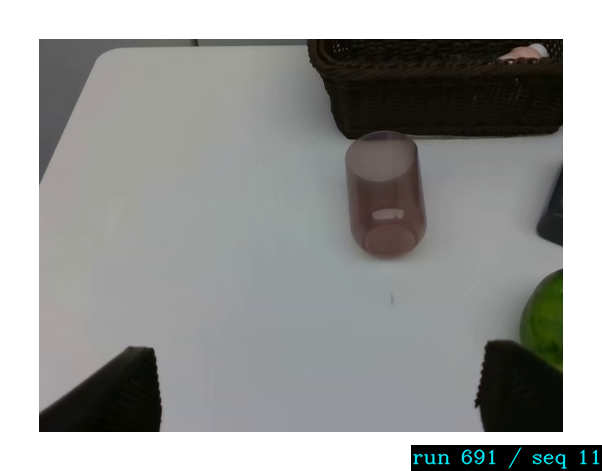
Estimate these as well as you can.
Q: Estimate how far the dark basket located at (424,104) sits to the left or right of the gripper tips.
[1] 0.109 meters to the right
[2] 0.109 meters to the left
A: [1] 0.109 meters to the right
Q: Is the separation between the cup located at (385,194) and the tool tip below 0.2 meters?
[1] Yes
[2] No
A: [2] No
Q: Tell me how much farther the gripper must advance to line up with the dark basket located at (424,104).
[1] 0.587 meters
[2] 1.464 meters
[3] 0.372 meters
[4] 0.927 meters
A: [3] 0.372 meters
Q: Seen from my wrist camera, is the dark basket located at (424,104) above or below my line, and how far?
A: 0.008 meters up.
